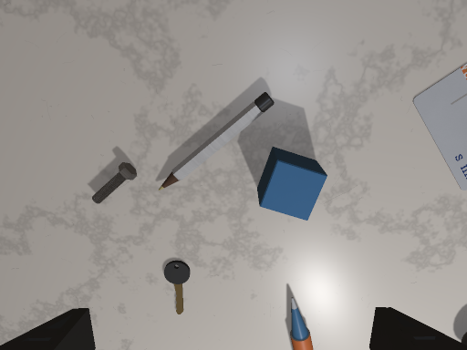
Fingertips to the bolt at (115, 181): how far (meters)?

0.173

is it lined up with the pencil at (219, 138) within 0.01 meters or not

no

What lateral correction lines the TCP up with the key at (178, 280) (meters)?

0.046 to the left

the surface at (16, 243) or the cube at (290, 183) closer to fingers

cube at (290, 183)

